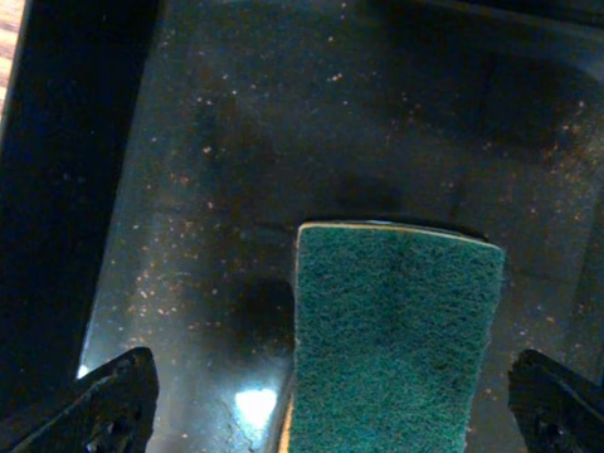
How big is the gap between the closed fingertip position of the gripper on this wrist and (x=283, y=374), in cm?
4.7

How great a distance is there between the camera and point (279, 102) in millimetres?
138

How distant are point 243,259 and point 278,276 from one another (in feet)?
0.043

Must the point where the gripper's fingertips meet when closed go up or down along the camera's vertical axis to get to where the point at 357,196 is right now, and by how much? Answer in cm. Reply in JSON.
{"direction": "up", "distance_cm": 4.4}

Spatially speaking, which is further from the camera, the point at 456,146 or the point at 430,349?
the point at 456,146

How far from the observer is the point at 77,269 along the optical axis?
135mm

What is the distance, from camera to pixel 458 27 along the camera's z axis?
0.131m

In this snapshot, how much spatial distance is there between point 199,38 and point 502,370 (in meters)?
0.150

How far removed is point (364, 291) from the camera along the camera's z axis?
106 millimetres

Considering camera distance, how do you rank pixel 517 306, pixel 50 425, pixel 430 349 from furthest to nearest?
pixel 517 306 > pixel 430 349 > pixel 50 425

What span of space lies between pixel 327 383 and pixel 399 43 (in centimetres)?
10.8

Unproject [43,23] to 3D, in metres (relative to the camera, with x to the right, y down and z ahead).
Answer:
(-0.064, -0.050, 0.106)

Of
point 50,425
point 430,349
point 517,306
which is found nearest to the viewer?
point 50,425

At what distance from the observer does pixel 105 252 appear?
0.144 m

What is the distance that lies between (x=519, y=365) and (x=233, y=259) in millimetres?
91

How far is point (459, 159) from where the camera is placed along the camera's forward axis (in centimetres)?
13.1

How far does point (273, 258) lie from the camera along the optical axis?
0.138 metres

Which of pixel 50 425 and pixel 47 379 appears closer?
pixel 50 425

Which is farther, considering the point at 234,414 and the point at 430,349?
the point at 234,414

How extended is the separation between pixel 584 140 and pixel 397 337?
91mm

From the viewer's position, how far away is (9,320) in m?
0.116

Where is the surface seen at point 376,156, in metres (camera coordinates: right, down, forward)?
(0.025, -0.023, 0.134)

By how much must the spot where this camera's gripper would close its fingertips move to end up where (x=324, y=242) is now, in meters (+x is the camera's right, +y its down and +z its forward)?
(-0.001, -0.030, 0.012)

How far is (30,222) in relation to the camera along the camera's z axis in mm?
115

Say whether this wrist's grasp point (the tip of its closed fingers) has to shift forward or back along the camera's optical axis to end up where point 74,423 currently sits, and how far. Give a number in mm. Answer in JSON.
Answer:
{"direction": "back", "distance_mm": 25}

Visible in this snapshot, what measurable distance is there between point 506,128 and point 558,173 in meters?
0.022

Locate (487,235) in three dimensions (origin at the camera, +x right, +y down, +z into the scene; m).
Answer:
(0.061, 0.003, 0.130)
